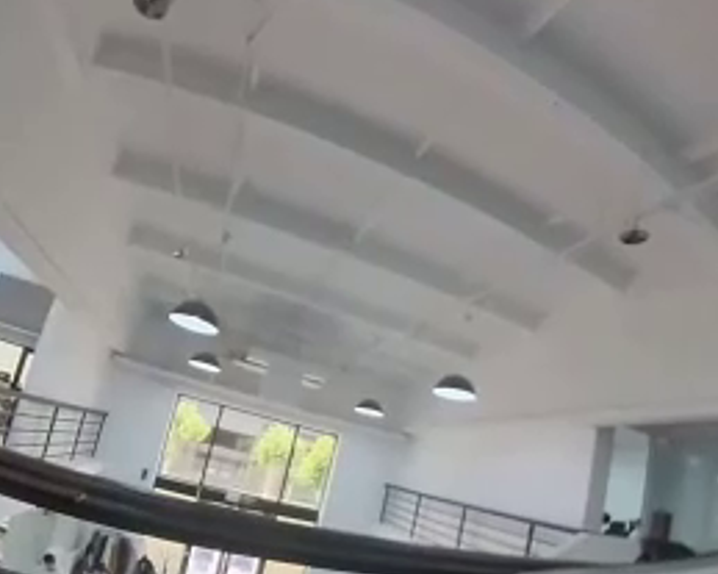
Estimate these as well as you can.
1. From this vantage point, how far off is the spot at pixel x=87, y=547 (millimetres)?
I'd say 4966 mm.
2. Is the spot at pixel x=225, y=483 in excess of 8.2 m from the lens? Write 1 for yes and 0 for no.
0
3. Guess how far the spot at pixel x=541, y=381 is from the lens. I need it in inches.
Around 199.5 in.
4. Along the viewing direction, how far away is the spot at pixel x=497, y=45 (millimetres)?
2264 mm.
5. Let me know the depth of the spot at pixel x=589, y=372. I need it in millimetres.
Around 4492 mm.
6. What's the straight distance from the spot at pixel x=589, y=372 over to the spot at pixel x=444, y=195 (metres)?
I'd say 2.768 m.
